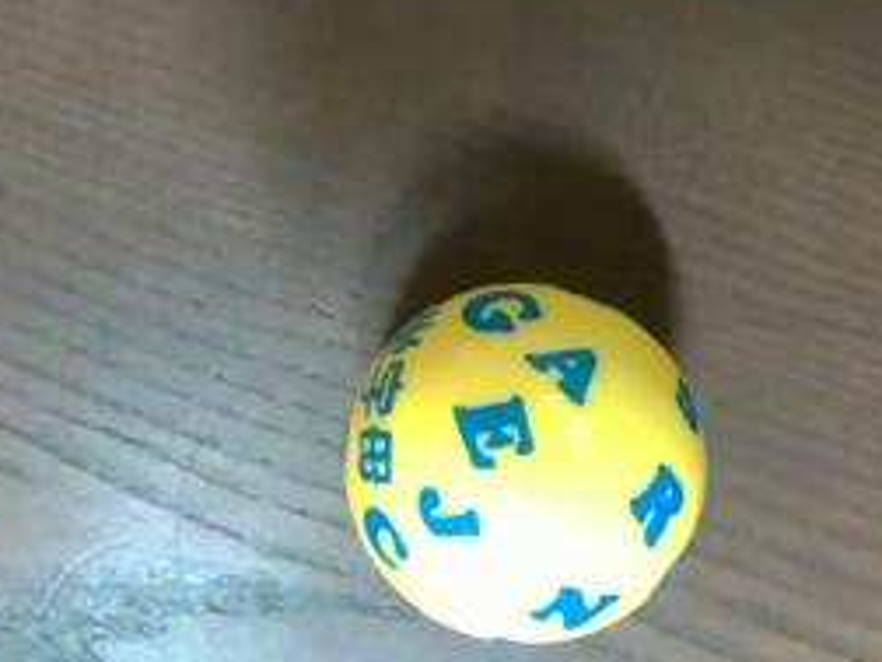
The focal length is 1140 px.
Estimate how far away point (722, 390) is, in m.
0.248
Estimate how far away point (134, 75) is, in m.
0.241
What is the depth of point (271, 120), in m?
0.243
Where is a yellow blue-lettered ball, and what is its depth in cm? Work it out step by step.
Position in the image: (523, 425)
Opposite edges: (348, 464), (705, 464)
Apparent span = 705 - 348 = 357 px
Physical span ≈ 6.2 cm
Depth = focal length · physical span / apparent span = 1140 · 6.2 / 357 = 19.8 cm
